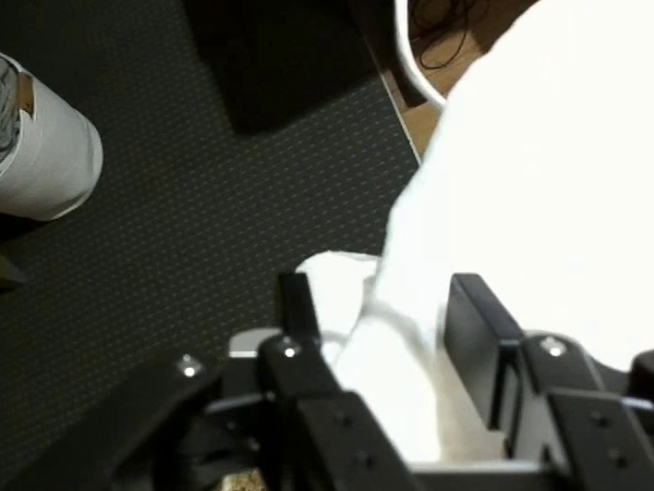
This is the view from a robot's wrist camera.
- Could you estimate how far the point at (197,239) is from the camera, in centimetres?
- 177.9 cm
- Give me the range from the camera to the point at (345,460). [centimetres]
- 8.9 cm
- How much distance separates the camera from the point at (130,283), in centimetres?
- 181.8 cm
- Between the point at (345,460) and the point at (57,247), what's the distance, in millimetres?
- 2027 mm
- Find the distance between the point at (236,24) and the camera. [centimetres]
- 191.7 cm
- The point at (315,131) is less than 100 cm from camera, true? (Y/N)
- N
